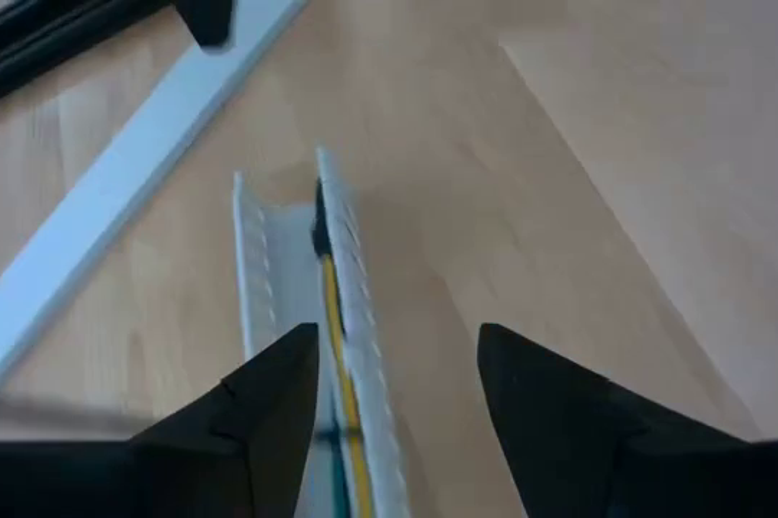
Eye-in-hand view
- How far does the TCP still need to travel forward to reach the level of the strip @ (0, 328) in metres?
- Around 0.162m forward.
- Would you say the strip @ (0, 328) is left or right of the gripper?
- Left.
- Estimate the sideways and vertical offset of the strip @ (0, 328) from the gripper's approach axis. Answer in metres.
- Shift 0.240m left and 0.083m down.
